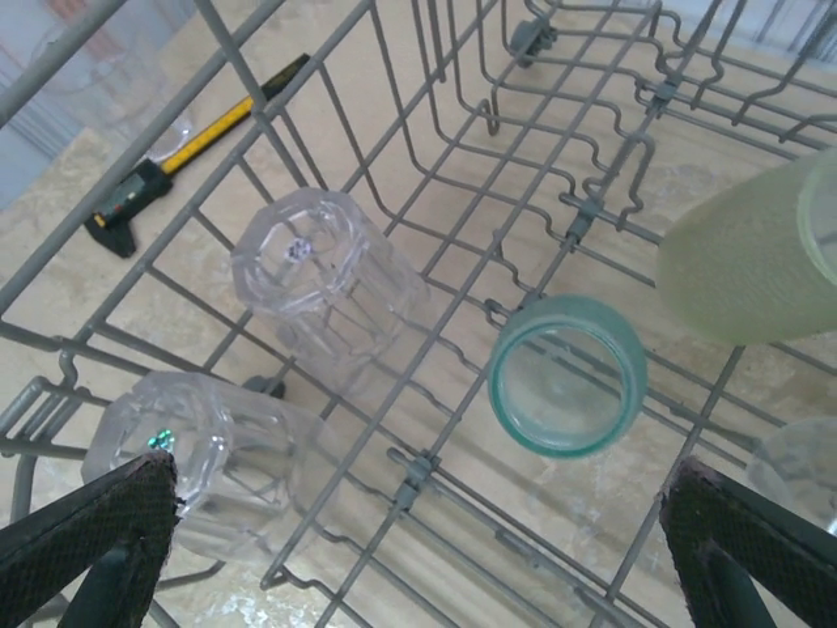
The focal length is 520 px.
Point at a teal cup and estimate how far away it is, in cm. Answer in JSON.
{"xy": [569, 373], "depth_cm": 30.9}
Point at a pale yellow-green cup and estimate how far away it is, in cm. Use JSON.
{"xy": [746, 255], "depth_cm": 20.7}
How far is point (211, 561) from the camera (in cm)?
30.6
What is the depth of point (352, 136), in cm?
27.4
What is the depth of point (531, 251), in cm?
35.0
